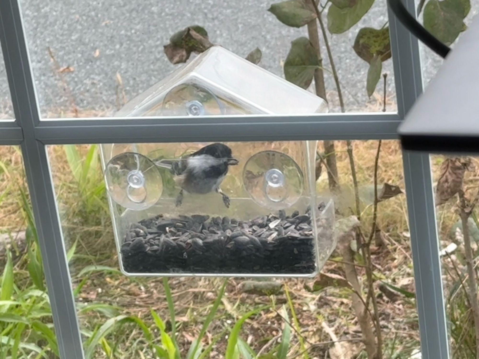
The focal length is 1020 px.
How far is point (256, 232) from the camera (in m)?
0.79
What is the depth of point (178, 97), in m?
0.79
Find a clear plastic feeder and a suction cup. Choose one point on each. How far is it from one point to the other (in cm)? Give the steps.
Clear plastic feeder: pixel (218, 182), depth ≈ 78.6 cm
Suction cup: pixel (191, 102), depth ≈ 79.0 cm
Gap across the image ≈ 6.6 cm
Depth gap = 79.0 - 78.6 = 0.4 cm
Distance = √(gap across the image² + depth gap²) = √(6.6² + 0.4²) = 6.6 cm
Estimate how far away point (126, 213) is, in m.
0.82
